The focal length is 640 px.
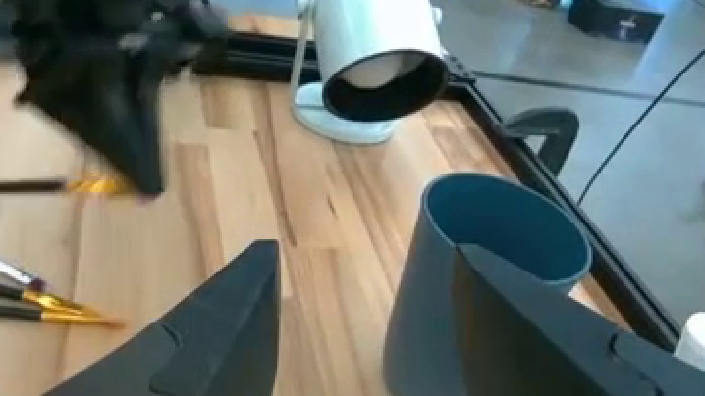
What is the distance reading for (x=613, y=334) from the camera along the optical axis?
7.7 centimetres

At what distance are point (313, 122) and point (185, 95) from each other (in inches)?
4.77

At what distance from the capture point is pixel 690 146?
305.4 cm

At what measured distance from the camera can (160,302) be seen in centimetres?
37.8

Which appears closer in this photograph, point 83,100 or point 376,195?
point 83,100

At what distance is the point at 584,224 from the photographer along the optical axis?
552 mm

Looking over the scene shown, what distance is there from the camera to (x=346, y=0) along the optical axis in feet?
1.717

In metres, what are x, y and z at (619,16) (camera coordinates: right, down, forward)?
(1.657, -1.129, 4.064)

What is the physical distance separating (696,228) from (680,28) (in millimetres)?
2831

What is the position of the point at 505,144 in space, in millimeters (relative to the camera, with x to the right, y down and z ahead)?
(152, -54, 648)

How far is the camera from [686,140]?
3.109 metres

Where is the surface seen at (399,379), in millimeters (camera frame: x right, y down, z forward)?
(26, 101, 357)

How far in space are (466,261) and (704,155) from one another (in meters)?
3.312

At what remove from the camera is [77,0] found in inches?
10.88

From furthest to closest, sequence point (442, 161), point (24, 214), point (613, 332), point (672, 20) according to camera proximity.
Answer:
point (672, 20)
point (442, 161)
point (24, 214)
point (613, 332)

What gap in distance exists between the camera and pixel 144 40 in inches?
12.09

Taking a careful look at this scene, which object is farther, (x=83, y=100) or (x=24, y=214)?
(x=24, y=214)

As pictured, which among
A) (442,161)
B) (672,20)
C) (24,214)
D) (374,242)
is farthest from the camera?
(672,20)

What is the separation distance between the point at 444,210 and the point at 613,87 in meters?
3.408

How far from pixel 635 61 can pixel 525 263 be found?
157.25 inches

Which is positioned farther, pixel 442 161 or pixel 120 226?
pixel 442 161

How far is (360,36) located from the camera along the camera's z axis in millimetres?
506

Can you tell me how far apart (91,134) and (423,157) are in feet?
1.162
